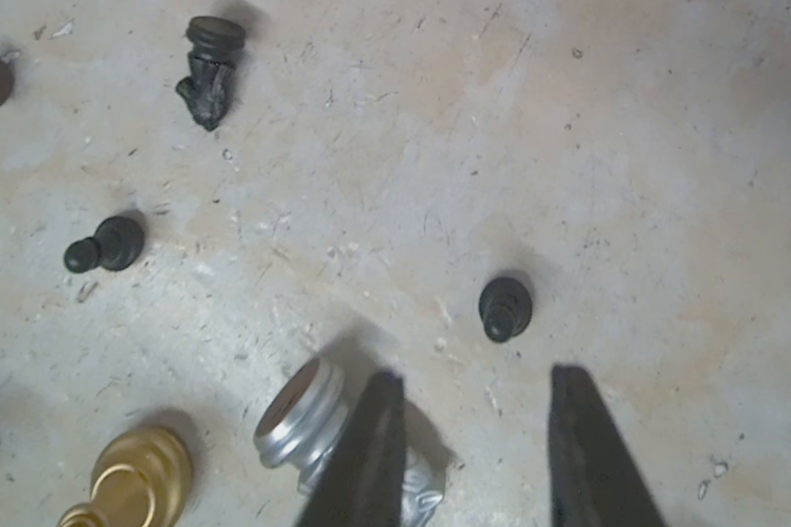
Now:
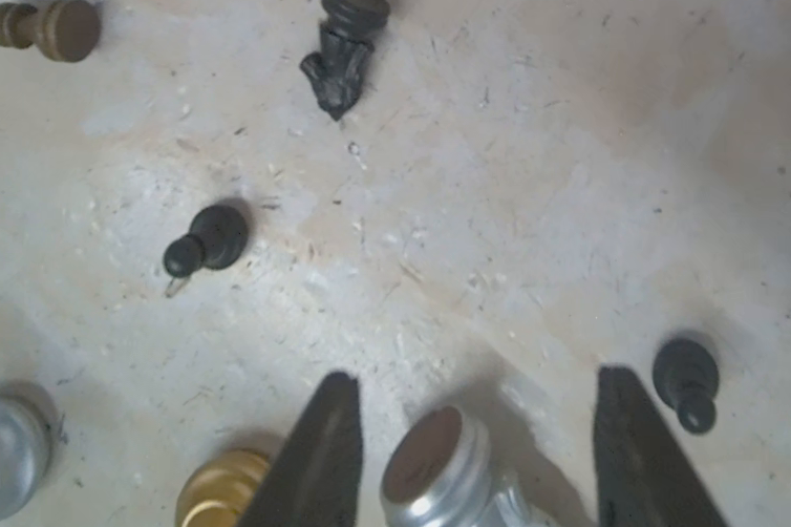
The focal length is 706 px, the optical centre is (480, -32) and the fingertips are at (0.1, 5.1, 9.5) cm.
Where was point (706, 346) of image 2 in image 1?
[522, 281]
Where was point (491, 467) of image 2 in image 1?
[342, 397]
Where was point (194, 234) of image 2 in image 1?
[93, 238]
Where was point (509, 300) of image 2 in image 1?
[362, 265]
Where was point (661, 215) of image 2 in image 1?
[477, 177]
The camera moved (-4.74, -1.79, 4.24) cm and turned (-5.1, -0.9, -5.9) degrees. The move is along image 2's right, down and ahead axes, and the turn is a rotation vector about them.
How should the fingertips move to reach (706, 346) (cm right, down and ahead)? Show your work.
In image 1: (522, 281)
Lens distortion: small
Without the rotation = (522, 281) rotated by (5.1, 0.9, 5.9) degrees = (503, 212)
Disparity in x = 503 - 706 = -203 px
Pixels from centre = 503 - 480 = 23 px
Depth = (focal length * move right - pixels from centre * move ahead) / disparity = (706 * (-4.74) - 23 * 4.24) / (-203) = (-3346.44 - 97.52) / (-203) = -3443.96 / (-203) = 17.0 cm
Right of the camera ~ 5.5 cm
Down from the camera ~ 8.5 cm
Offset = (right, down, depth) - fingertips = (5.5, 8.5, 17.0) - (0.1, 5.1, 9.5) = (5.4, 3.4, 7.5) cm
Between the fingers? no
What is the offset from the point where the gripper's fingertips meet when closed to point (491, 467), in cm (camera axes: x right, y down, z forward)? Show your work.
In image 1: (342, 397)
Lens distortion: small
Without the rotation = (342, 397) rotated by (5.1, 0.9, 5.9) degrees = (322, 299)
Disparity in x = 322 - 491 = -169 px
Pixels from centre = 322 - 480 = -158 px
Depth = (focal length * move right - pixels from centre * move ahead) / disparity = (706 * (-4.74) - (-158) * 4.24) / (-169) = (-3346.44 - (-669.92)) / (-169) = -2676.52 / (-169) = 15.8 cm
Right of the camera ~ 0.3 cm
Down from the camera ~ 10.4 cm
Offset = (right, down, depth) - fingertips = (0.3, 10.4, 15.8) - (0.1, 5.1, 9.5) = (0.2, 5.3, 6.3) cm
Between the fingers? no
